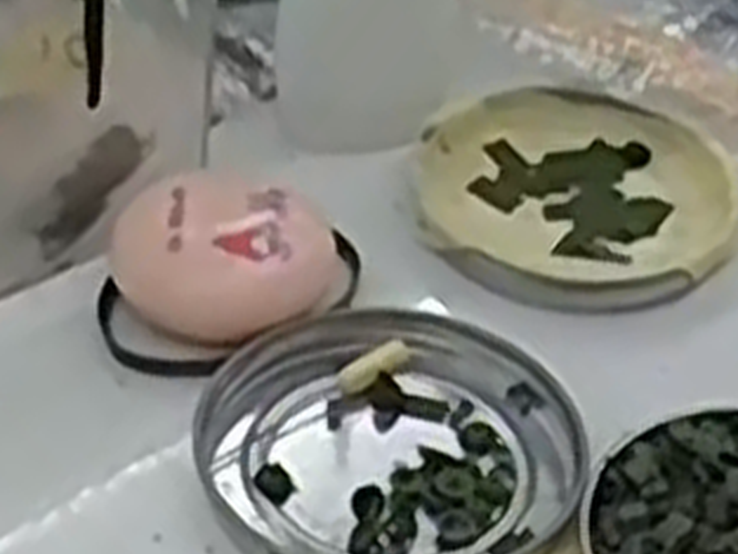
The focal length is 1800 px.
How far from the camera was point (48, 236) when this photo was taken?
418 mm

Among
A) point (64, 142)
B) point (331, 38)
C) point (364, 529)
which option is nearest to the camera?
point (364, 529)

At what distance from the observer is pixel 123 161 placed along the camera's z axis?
41.3 centimetres

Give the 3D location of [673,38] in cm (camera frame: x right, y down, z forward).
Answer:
(8.1, -6.3, 48.0)

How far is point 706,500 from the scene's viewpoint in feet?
1.173

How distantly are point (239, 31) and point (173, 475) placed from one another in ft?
0.541

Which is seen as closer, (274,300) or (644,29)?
(274,300)

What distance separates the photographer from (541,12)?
0.513m

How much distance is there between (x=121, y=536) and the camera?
0.359m

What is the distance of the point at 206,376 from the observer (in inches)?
15.31

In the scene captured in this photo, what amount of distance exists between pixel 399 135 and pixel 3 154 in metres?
0.104

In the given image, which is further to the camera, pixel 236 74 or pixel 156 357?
pixel 236 74

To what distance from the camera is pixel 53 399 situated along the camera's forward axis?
0.387m

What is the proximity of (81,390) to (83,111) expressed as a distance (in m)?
0.061

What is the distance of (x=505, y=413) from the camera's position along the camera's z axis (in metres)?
0.393

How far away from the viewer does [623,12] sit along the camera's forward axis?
479mm

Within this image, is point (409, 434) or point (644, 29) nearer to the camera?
point (409, 434)

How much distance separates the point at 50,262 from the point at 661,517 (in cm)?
15.5

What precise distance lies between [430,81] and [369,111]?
2.0 cm

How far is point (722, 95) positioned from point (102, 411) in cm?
19.4

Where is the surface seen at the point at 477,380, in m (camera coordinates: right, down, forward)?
(0.024, 0.023, 0.399)

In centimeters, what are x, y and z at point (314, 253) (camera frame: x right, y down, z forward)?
(-1.2, -0.5, 40.7)

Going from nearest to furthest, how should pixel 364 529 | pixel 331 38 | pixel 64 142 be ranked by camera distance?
pixel 364 529, pixel 64 142, pixel 331 38
